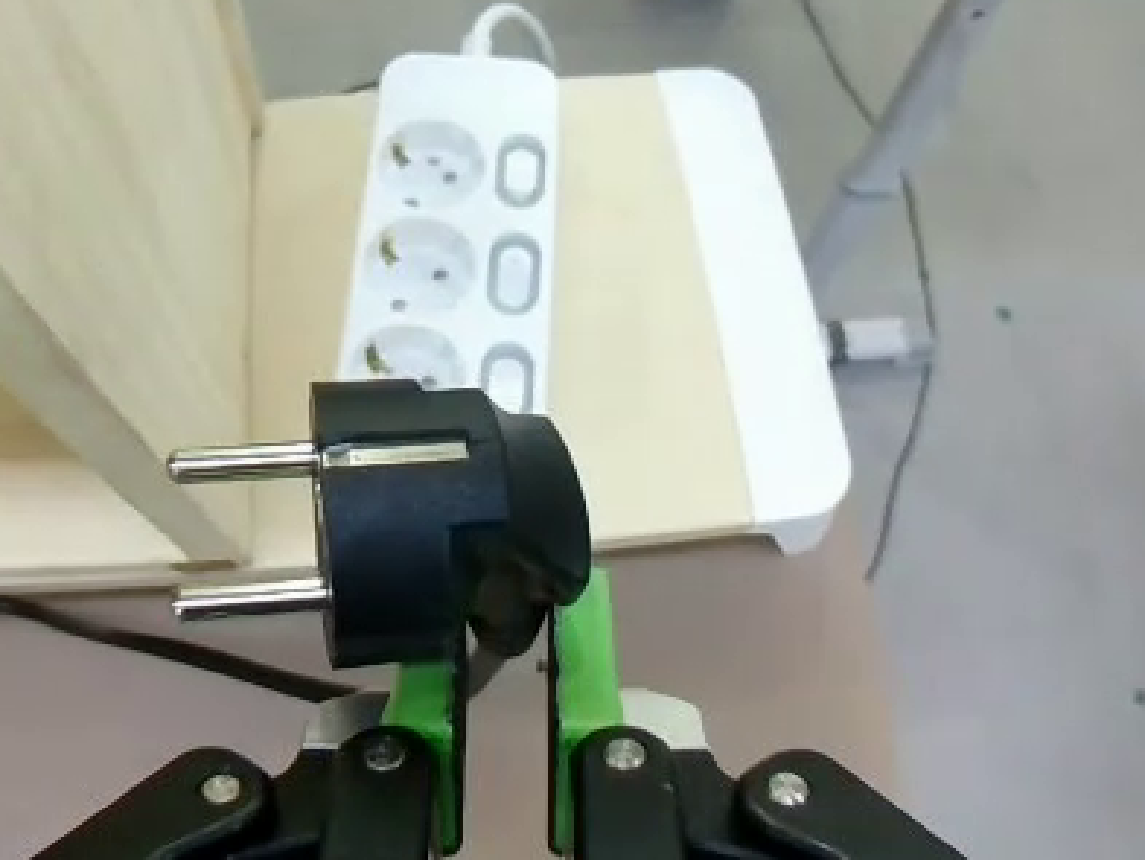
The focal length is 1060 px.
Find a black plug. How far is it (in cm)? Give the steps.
Location: (450, 499)
Endpoints: (375, 384), (386, 660)
Size in the image = sqrt((386 - 375)**2 + (660 - 384)**2) = 276 px
Real size ~ 3.2 cm
Distance from the camera = focal length * real size / size in the image = 1060 * 3.2 / 276 = 12.3 cm
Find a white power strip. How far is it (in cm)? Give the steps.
Location: (455, 237)
Endpoints: (362, 213), (556, 241)
Size in the image = sqrt((556 - 362)**2 + (241 - 213)**2) = 196 px
Real size ~ 7.0 cm
Distance from the camera = focal length * real size / size in the image = 1060 * 7.0 / 196 = 37.9 cm
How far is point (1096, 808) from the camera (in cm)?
115.8
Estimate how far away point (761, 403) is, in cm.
37.8
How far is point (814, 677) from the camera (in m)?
0.39
